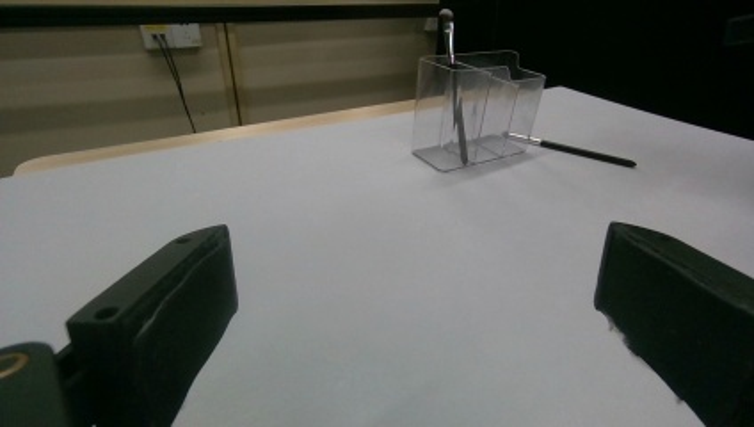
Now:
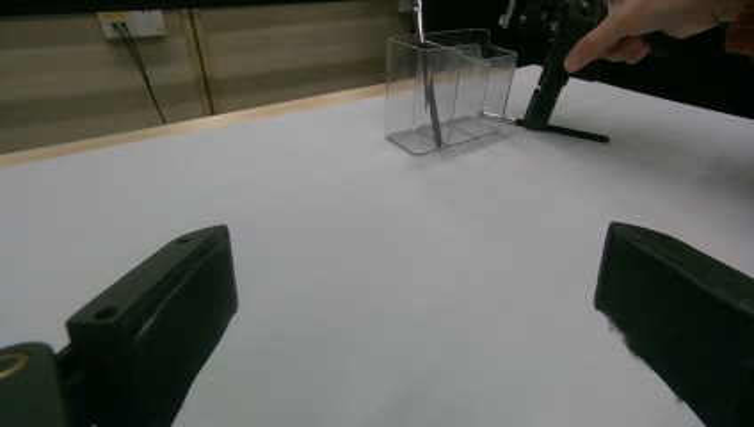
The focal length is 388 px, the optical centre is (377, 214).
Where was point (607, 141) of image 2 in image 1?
[633, 166]
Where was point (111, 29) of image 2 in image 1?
[151, 40]
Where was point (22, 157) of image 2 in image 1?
[69, 158]
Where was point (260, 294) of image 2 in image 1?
[289, 298]
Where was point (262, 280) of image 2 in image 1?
[291, 284]
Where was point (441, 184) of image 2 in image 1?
[466, 200]
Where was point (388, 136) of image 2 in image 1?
[415, 151]
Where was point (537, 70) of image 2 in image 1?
[564, 92]
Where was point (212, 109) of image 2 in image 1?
[240, 119]
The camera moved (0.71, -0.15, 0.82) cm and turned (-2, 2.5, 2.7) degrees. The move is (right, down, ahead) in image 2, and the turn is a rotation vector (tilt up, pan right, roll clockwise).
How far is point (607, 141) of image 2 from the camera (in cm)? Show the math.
Match in image 1: (633, 166)
Lens distortion: small
With the camera's turn undone = (633, 166) rotated by (2, -2.5, -2.7) degrees = (608, 142)
Parallax in x = 608 - 607 = 1 px, too small to triangulate
Depth by eye ≈ 42.0 cm
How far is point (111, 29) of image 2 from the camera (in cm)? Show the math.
Match in image 1: (151, 40)
Lens distortion: small
With the camera's turn undone = (151, 40) rotated by (2, -2.5, -2.7) degrees = (115, 30)
Parallax in x = 115 - 111 = 4 px, too small to triangulate
Depth by eye ≈ 116.0 cm
